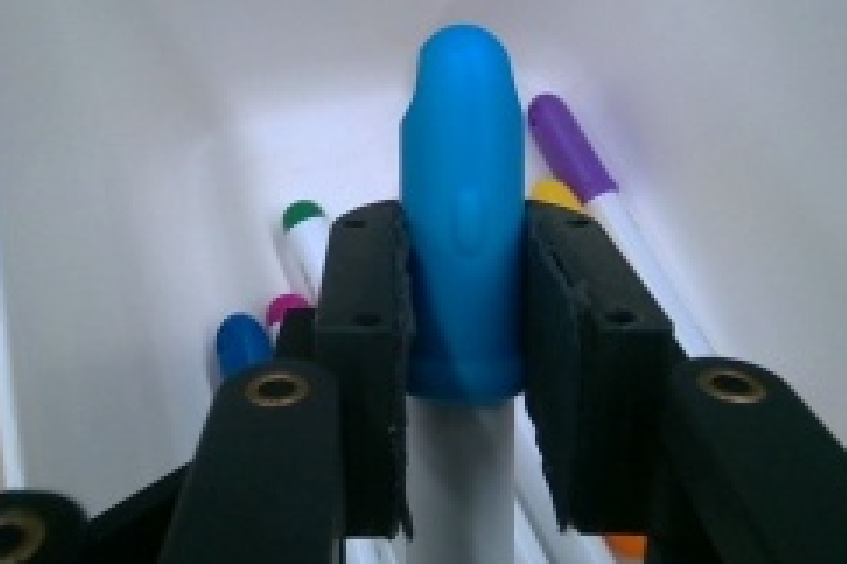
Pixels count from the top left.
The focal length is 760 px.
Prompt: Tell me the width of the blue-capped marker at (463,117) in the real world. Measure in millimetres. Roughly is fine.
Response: 15

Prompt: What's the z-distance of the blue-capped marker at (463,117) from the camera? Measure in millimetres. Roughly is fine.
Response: 105

